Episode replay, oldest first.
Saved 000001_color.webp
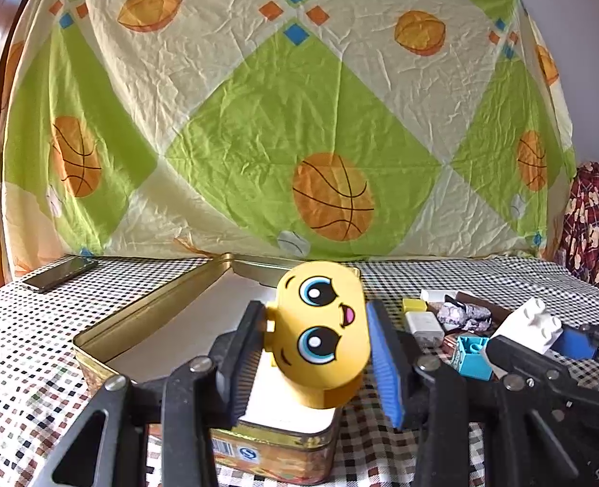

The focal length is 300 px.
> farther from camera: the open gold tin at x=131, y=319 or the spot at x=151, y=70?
The spot at x=151, y=70
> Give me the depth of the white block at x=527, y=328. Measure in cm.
About 11.6 cm
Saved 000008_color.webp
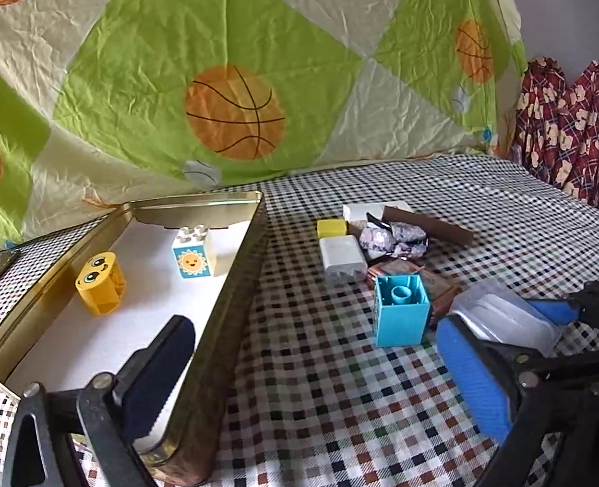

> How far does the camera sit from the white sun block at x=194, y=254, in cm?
About 25.2 cm
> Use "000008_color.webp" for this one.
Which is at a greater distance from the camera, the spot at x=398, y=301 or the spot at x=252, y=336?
The spot at x=252, y=336
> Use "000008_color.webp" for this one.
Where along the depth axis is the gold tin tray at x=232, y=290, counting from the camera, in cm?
About 18.9 cm
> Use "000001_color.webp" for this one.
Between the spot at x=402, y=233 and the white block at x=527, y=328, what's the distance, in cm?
About 45.4 cm
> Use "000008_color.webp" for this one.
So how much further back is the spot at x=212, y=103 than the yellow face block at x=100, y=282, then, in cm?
About 18.4 cm
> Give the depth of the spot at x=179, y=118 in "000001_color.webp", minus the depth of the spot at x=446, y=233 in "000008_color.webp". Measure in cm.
18.1 cm
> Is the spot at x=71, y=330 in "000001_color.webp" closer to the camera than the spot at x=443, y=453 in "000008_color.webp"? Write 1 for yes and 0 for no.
0
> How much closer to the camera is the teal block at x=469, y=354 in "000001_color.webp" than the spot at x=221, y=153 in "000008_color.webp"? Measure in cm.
24.6 cm
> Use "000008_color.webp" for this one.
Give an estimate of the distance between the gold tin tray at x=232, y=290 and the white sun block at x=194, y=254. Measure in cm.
About 8.3 cm
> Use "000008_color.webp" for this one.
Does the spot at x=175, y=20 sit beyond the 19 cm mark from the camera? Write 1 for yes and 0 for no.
1
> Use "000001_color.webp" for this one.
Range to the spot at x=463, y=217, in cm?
About 56.9 cm
